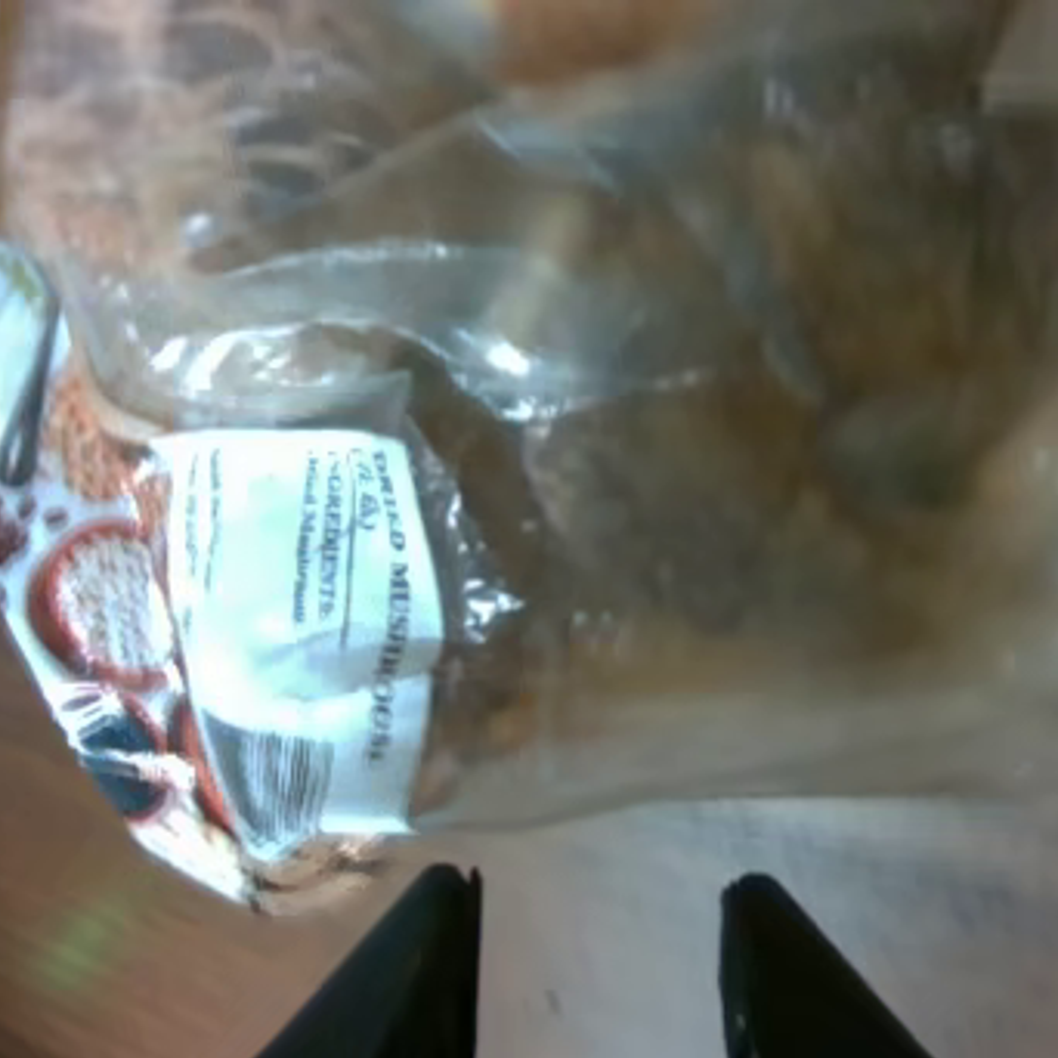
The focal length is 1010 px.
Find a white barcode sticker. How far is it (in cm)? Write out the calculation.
Location: (298, 558)
Edges: (270, 430), (353, 833)
Size in the image = sqrt((353 - 270)^2 + (833 - 430)^2) = 411 px
Actual size ≈ 4.5 cm
Distance from the camera = focal length * actual size / size in the image = 1010 * 4.5 / 411 = 11.1 cm
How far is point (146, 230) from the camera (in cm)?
11.1
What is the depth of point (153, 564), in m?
0.105
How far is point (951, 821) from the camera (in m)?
0.122
